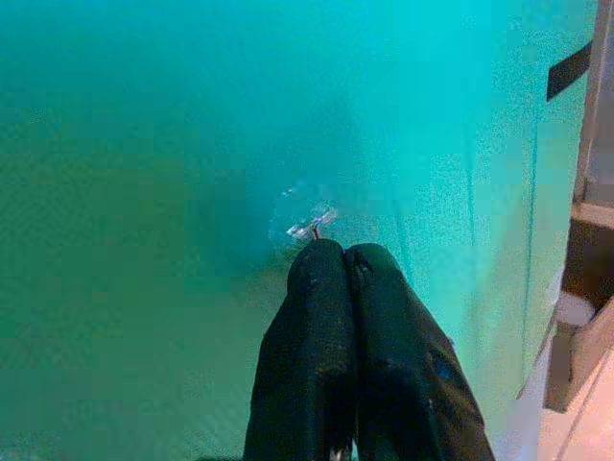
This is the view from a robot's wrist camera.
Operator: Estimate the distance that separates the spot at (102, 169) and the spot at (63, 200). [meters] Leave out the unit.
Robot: 0.008
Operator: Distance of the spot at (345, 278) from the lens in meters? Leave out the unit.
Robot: 0.080
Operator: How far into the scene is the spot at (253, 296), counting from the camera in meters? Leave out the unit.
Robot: 0.101
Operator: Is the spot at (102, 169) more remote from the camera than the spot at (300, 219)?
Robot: nope
